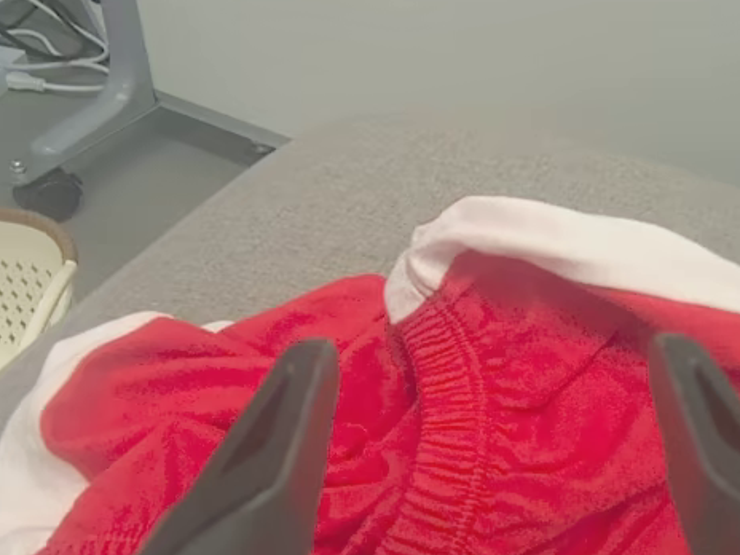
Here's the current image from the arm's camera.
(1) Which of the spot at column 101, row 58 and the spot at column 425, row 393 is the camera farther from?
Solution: spot at column 101, row 58
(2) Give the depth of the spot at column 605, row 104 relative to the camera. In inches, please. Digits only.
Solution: 25.7
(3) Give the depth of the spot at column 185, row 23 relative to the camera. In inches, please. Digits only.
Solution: 33.8
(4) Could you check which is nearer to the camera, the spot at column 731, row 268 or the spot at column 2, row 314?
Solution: spot at column 731, row 268
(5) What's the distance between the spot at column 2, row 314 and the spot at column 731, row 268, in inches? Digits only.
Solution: 25.9
